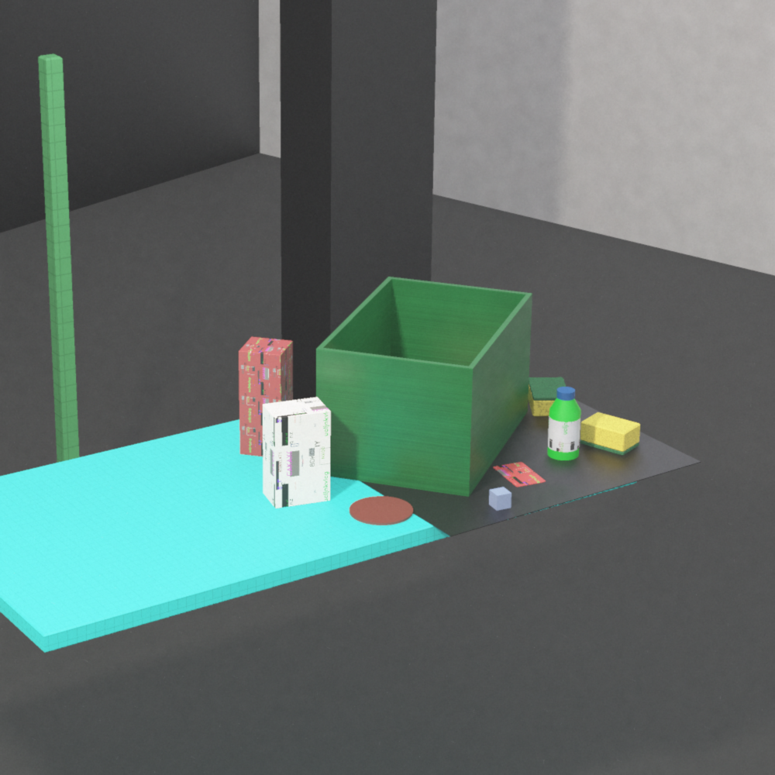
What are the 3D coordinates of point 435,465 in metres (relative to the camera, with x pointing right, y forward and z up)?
(0.076, 3.507, -0.125)

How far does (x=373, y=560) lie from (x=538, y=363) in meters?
1.344

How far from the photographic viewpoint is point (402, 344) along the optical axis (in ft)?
12.675

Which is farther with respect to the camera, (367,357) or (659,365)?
(659,365)

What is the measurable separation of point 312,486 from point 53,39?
4.082m

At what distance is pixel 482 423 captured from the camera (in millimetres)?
3533

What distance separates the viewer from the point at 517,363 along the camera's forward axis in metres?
3.720

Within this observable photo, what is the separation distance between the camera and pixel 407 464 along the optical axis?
138.64 inches

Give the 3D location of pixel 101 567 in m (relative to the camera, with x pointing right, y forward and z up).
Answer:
(-0.425, 3.257, -0.268)

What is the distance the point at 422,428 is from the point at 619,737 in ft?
3.582

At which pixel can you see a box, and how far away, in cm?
(262, 386), 360.0 cm

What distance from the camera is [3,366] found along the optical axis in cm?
610.3

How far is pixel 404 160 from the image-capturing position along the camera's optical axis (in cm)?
542.0

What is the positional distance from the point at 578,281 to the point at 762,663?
245.4 cm

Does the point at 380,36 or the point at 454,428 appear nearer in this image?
the point at 454,428

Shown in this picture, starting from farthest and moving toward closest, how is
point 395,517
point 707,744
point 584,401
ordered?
point 584,401 → point 707,744 → point 395,517

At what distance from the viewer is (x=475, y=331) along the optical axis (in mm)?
3811

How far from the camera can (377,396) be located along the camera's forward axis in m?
3.495

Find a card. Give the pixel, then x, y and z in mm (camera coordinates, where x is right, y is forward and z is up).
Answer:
(519, 474), at (217, 3589, -143)
